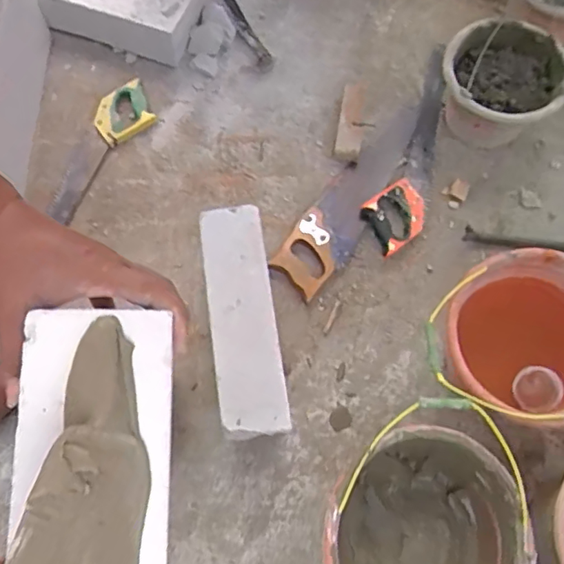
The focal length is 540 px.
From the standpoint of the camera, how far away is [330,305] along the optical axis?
1.01 meters

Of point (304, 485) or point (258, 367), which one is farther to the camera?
point (304, 485)

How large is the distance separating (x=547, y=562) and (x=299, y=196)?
768 millimetres

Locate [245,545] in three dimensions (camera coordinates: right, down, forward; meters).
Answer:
(-0.060, 0.430, 0.883)

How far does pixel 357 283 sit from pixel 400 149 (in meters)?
0.32

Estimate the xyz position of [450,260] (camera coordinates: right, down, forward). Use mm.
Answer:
(330, -41, 1057)

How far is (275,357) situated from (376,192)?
44.9cm

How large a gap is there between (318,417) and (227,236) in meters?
0.36

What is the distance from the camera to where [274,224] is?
1065 mm

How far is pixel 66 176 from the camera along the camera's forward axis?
1.12 metres

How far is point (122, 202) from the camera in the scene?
1085 mm

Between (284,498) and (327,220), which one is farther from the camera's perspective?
(327,220)

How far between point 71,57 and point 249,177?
0.51m

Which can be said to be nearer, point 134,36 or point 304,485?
point 304,485

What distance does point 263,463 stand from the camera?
0.93m

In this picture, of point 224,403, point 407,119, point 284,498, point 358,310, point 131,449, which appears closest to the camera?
point 131,449

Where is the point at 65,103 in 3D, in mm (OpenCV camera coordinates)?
(-472, -391, 1179)

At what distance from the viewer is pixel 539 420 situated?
77.9 centimetres

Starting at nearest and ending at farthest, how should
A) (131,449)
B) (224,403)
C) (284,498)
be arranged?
(131,449) → (224,403) → (284,498)

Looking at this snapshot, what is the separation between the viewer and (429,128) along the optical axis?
3.759 ft

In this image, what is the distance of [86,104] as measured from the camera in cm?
118.6

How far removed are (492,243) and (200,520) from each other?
75.5 cm

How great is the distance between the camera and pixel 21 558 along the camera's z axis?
0.30m
